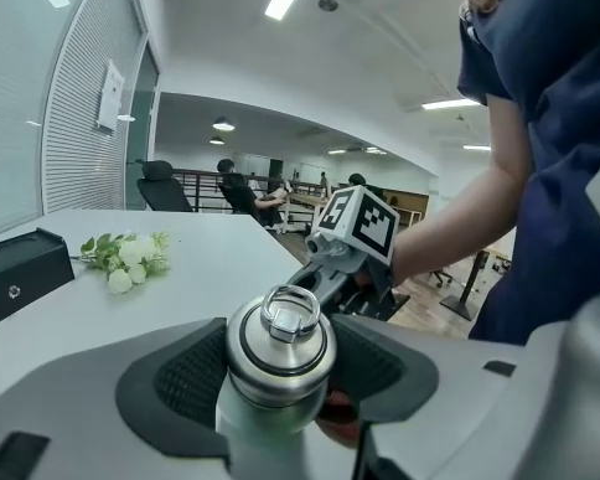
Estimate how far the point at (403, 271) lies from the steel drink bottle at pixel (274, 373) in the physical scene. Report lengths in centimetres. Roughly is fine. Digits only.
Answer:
21
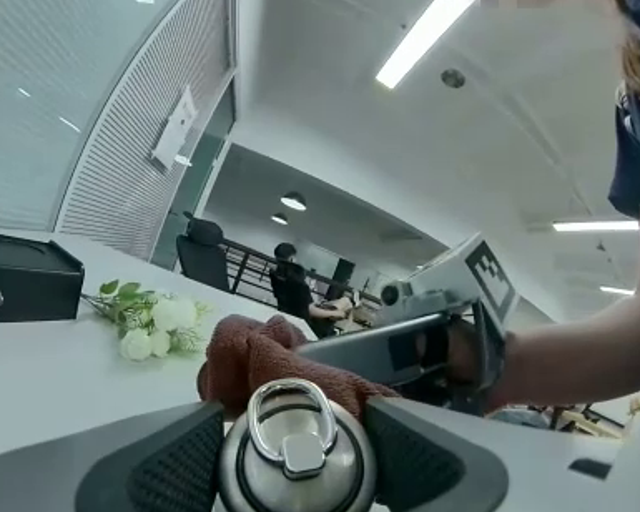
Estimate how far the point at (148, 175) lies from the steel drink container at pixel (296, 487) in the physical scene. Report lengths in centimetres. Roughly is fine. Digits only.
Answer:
167
